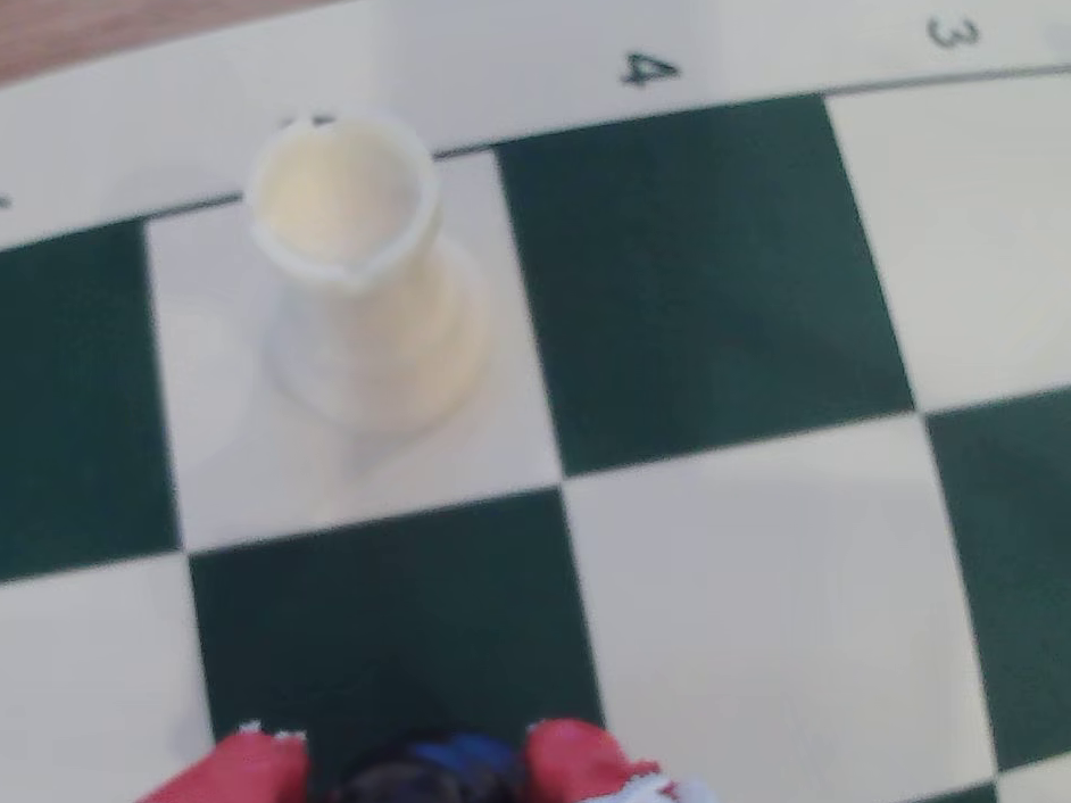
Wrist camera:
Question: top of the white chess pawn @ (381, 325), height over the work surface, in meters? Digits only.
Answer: 0.033

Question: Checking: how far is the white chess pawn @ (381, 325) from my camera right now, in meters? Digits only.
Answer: 0.117

